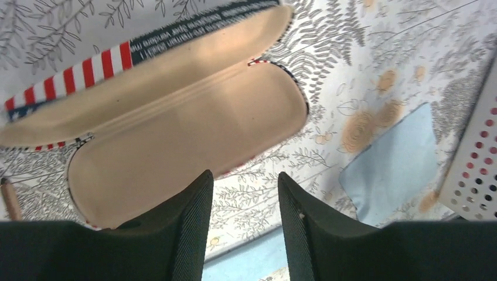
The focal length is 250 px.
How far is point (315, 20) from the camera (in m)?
0.191
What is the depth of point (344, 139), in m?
0.254
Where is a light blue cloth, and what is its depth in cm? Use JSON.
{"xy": [392, 170], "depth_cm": 30.5}
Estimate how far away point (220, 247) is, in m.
0.248
